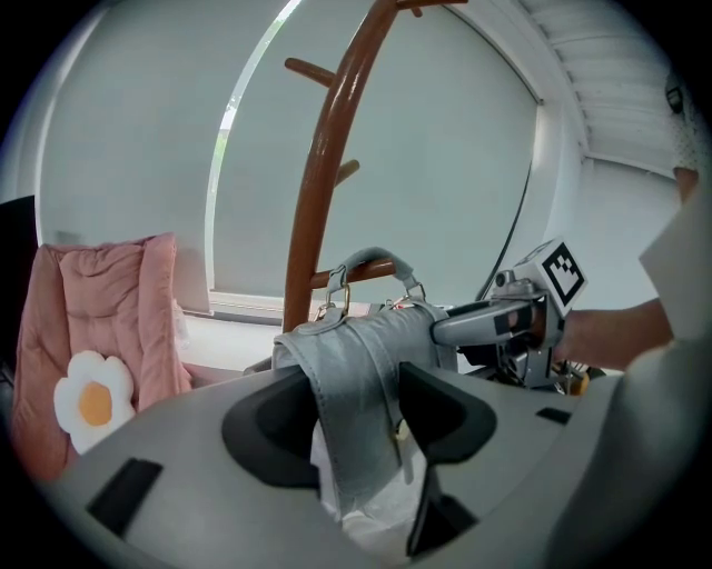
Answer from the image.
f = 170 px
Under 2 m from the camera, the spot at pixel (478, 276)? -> yes
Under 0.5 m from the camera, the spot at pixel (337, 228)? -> no
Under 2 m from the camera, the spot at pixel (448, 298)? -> yes
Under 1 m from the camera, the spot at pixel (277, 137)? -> yes
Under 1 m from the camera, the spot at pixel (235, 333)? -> yes
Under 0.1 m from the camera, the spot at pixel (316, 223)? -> no
